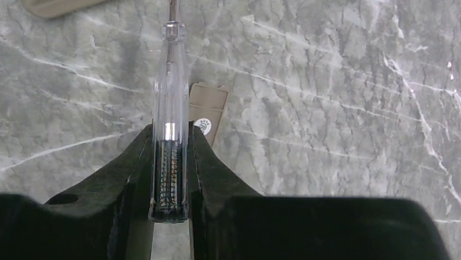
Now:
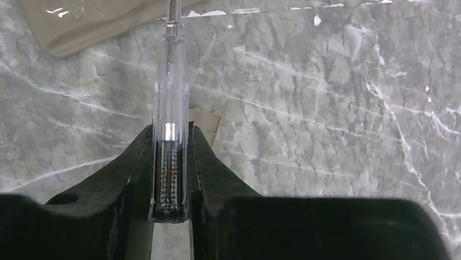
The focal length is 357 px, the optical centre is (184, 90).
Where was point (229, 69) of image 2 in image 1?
[236, 40]
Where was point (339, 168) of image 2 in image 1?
[355, 149]
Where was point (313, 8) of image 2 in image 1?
out of view
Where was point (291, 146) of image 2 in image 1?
[303, 125]
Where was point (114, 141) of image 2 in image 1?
[114, 117]
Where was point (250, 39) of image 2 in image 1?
[259, 8]
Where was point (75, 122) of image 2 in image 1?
[72, 96]
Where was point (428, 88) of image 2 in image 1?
[450, 64]
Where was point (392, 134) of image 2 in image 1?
[412, 114]
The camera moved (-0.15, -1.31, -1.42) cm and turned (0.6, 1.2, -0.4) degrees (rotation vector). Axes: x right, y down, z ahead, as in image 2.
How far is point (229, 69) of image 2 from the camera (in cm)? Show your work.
Match in image 1: (236, 40)
Lens distortion: small
Corrected for the turn = (236, 40) rotated by (-0.6, -1.2, 0.4) degrees = (229, 44)
Shift in y = 44 - 69 = -25 px
Pixels from centre = 44 - 90 = -46 px
Depth = (focal length * move down - pixels from centre * move ahead) / shift = (357 * (-1.31) - (-46) * (-1.42)) / (-25) = (-467.67 - 65.32) / (-25) = -532.99 / (-25) = 21.3 cm
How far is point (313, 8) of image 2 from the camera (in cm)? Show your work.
Match in image 1: out of view, so can't triangulate
Estimated depth ~ 22.7 cm
